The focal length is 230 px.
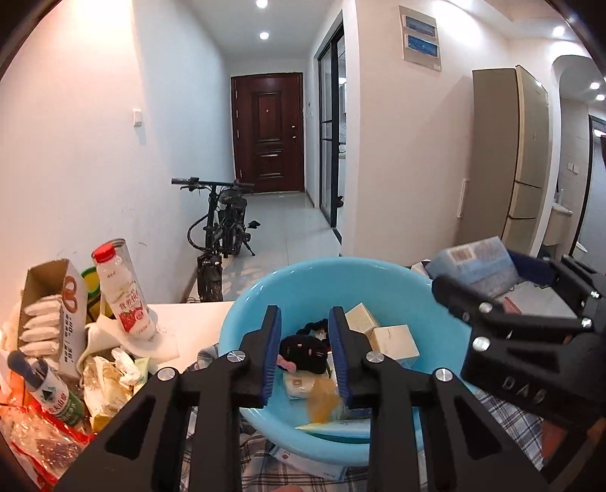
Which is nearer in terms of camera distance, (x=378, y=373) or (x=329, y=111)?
(x=378, y=373)

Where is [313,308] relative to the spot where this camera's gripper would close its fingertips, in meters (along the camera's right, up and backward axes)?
(0.019, -0.054, -0.231)

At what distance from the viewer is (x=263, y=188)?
388.8 cm

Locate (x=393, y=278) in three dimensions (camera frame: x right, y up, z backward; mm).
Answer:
(143, -40, -343)

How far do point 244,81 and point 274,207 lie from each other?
2238 mm

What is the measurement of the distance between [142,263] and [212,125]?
76.95 inches

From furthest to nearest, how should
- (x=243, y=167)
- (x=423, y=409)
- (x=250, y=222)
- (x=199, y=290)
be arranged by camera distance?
(x=243, y=167) > (x=250, y=222) > (x=199, y=290) > (x=423, y=409)

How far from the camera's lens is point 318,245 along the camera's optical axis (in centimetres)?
229.2

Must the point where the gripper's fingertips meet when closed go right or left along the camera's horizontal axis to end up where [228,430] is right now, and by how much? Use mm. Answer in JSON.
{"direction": "left", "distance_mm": 19}

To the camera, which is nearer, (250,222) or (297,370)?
(297,370)

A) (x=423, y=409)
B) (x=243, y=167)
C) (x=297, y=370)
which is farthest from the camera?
(x=243, y=167)

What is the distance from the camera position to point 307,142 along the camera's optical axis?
3399mm

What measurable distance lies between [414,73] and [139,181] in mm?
1793

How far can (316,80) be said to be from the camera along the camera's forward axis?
7.985 feet

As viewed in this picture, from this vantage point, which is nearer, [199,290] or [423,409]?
[423,409]

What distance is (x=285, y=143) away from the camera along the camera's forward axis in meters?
3.564

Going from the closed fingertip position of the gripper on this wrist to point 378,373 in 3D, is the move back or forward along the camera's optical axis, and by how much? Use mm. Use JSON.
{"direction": "back", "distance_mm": 60}

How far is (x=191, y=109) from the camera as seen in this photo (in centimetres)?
156.8

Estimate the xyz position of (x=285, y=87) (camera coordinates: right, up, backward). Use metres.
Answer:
(-0.272, 2.702, -3.087)

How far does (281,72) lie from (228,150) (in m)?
1.616

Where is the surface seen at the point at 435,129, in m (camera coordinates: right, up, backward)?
(0.924, 0.853, -1.248)

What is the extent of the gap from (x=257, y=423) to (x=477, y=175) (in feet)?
6.304

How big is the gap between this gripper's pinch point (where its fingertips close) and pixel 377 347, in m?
0.206

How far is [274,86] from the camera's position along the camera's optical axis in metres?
3.060

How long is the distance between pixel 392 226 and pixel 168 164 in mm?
1626

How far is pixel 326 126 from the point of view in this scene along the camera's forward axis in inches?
94.13

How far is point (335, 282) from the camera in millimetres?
367
